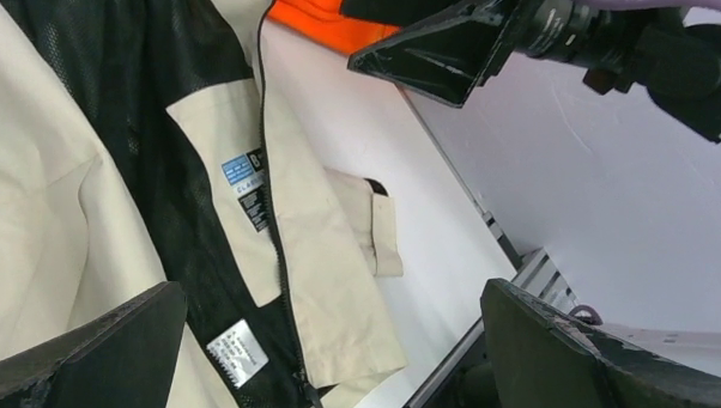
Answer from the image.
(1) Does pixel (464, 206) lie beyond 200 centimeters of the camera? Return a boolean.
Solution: false
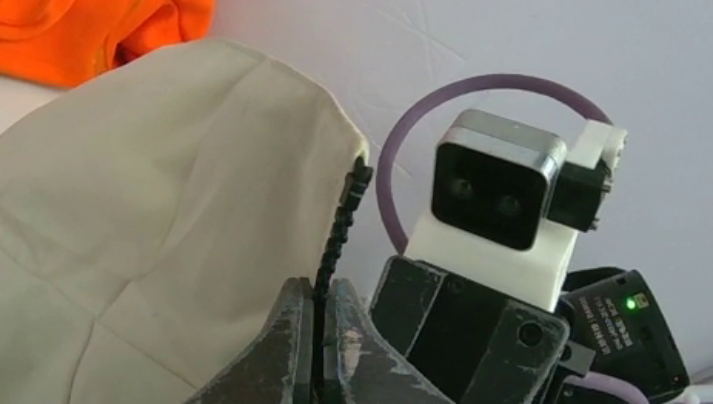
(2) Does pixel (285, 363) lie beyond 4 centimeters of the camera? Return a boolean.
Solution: true
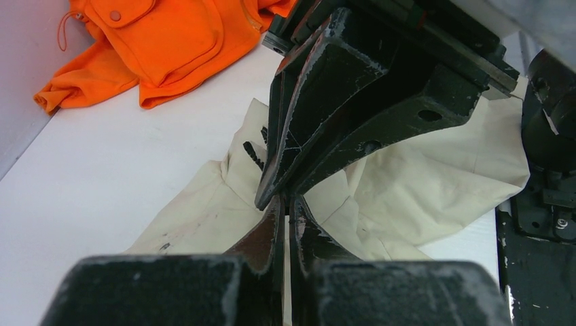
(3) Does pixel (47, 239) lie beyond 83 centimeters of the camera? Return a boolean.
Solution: false
